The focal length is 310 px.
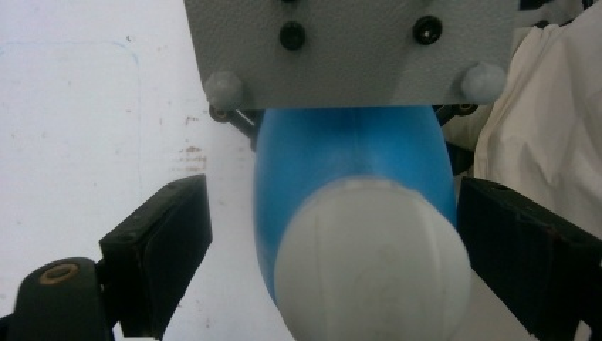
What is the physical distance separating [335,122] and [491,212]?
0.201 ft

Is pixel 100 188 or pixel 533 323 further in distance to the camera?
pixel 100 188

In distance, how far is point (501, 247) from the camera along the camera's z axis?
87 millimetres

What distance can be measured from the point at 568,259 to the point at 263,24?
8.1 centimetres

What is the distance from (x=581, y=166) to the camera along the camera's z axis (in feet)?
1.043

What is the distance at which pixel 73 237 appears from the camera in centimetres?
34.9

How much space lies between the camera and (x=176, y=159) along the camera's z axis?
33.8 cm

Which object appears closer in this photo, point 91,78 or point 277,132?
point 277,132

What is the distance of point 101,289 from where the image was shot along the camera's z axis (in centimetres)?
6.9

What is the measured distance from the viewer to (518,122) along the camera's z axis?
379 millimetres

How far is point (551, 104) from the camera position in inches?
14.35

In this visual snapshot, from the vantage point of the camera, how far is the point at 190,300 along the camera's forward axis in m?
0.347

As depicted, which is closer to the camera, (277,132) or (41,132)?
(277,132)

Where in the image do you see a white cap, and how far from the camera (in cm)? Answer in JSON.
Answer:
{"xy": [372, 262], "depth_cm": 5.2}

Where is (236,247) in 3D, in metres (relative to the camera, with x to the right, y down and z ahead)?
(-0.072, 0.085, 0.341)

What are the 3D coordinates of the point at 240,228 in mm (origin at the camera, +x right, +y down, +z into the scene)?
(-67, 63, 340)

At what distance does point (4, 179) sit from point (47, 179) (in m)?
0.050

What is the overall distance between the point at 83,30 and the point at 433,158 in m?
0.404
